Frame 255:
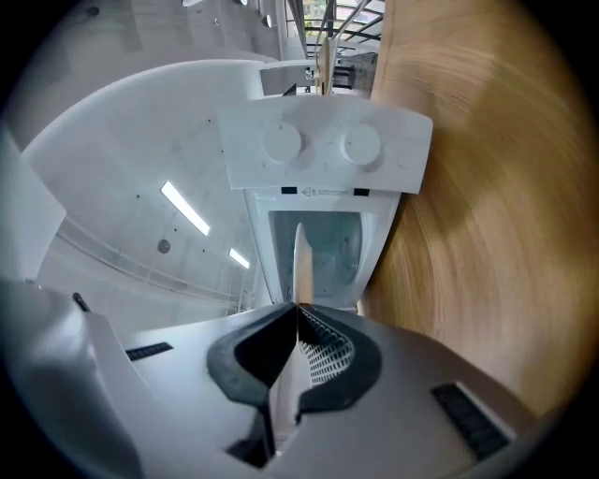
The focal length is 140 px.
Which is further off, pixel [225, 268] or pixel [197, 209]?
Pixel [225, 268]
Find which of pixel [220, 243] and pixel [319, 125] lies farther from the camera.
Pixel [220, 243]
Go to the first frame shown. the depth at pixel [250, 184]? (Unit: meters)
0.16 meters
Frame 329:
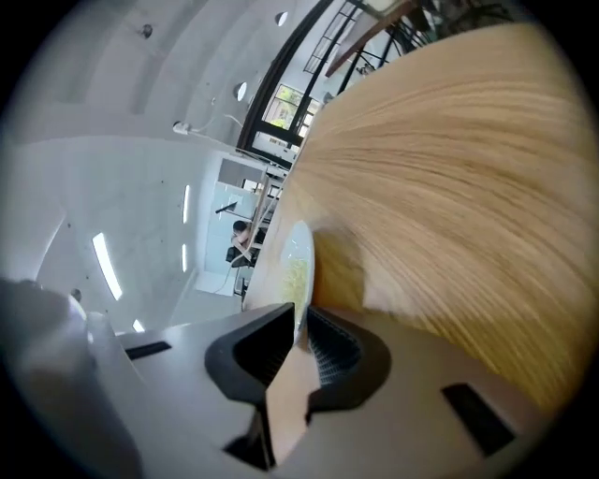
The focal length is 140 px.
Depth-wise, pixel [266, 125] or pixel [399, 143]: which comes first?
Pixel [399, 143]
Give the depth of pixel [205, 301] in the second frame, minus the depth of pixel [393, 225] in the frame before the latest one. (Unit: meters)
0.30 meters
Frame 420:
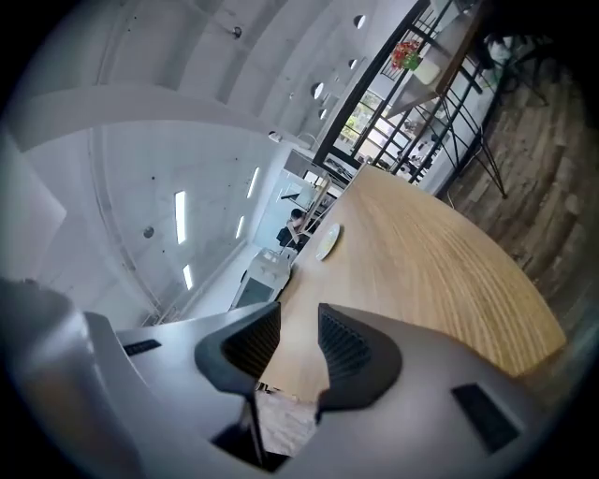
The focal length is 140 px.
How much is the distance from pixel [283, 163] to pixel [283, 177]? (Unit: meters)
0.57 meters
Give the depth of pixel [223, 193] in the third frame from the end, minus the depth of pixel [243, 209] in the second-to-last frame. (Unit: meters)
-0.92 meters
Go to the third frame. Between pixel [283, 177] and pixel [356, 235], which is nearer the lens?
Pixel [356, 235]
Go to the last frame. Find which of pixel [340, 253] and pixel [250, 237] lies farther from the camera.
Pixel [250, 237]
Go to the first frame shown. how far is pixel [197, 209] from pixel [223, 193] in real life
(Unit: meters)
1.34 meters
